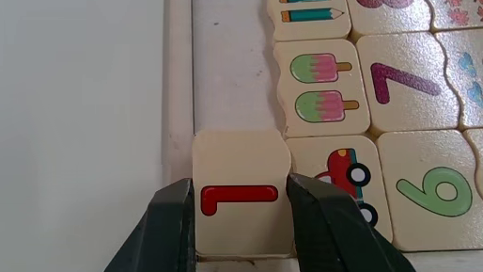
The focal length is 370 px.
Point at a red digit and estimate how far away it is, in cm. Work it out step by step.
Position in the image: (211, 194)
Edges: (200, 203), (273, 186)
Apparent size = √((273 − 200)² + (203 − 186)²) = 75 px
Actual size ≈ 2.1 cm
Depth = focal length × actual size / apparent size = 370 × 2.1 / 75 = 10.4 cm
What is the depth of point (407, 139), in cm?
11.0
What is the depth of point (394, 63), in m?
0.119
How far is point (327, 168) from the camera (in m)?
0.109
